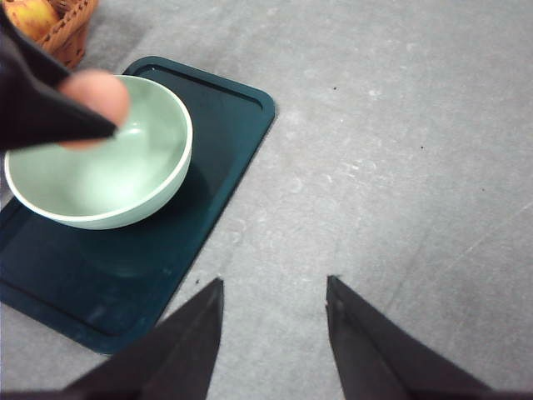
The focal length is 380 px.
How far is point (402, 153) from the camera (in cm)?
35.4
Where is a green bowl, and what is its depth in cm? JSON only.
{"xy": [113, 183], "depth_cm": 32.4}
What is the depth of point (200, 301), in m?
0.106
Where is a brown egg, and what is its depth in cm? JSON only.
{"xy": [93, 87], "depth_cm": 20.6}
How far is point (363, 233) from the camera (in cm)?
31.4
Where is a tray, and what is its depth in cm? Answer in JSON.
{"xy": [101, 287], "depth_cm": 28.6}
